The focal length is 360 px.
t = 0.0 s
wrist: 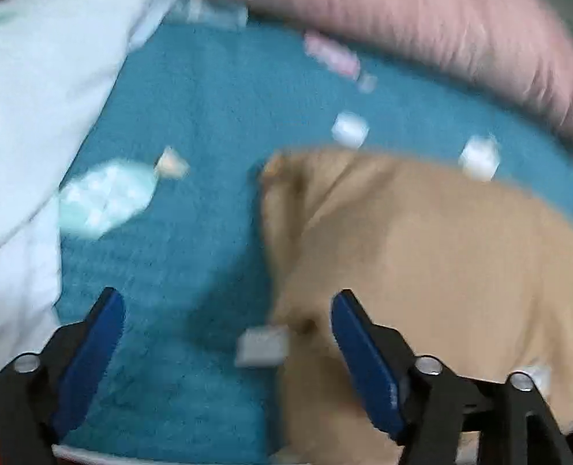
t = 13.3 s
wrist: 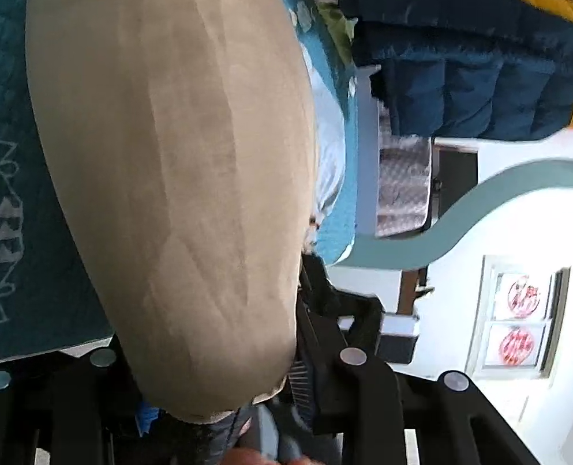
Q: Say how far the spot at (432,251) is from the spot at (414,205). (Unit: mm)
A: 219mm
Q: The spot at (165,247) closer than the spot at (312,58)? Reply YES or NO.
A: YES
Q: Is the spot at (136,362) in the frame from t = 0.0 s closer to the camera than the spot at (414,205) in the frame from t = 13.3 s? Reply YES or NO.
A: YES
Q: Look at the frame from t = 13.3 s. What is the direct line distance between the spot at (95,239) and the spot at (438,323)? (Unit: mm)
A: 2571mm
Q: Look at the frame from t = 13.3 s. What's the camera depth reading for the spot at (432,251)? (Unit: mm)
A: 986mm
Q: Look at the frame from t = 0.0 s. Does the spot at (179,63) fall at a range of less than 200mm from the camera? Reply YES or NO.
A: NO
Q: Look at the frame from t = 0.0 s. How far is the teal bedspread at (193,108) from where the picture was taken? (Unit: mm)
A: 351mm
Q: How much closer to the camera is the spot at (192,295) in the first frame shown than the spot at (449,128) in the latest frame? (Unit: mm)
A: 608mm
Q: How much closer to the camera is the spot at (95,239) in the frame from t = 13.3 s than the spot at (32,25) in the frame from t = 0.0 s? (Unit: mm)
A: 172mm
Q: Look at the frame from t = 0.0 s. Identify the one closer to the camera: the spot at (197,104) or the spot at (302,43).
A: the spot at (197,104)
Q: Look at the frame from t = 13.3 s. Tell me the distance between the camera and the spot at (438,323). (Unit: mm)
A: 2294mm
